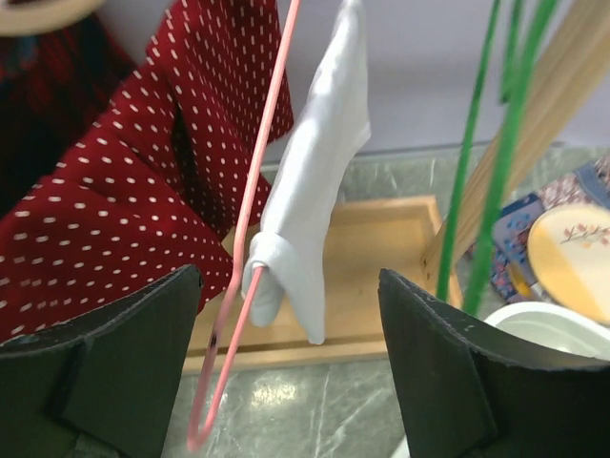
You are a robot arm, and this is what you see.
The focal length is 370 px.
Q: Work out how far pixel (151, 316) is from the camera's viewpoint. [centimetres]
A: It's about 10.3cm away.
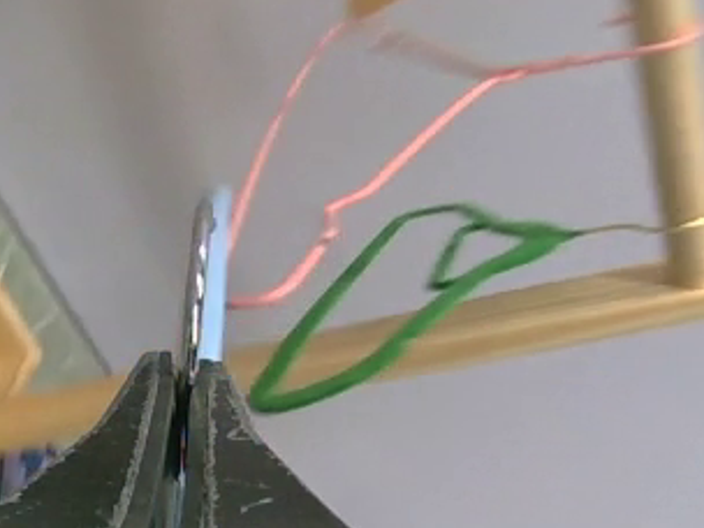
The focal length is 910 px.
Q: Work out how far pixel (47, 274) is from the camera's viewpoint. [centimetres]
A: It's about 90.3cm away.
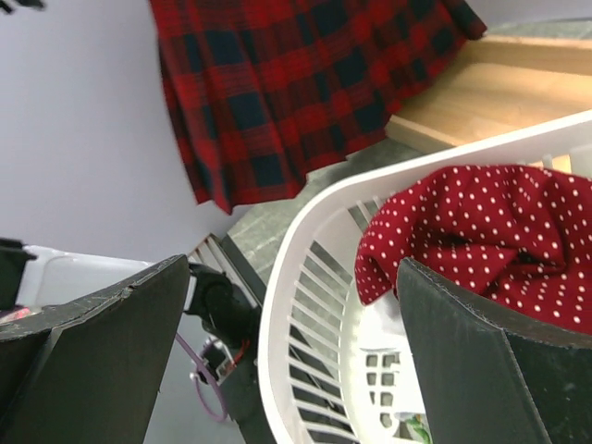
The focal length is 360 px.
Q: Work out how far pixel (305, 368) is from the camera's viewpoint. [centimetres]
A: It's about 38.4cm away.
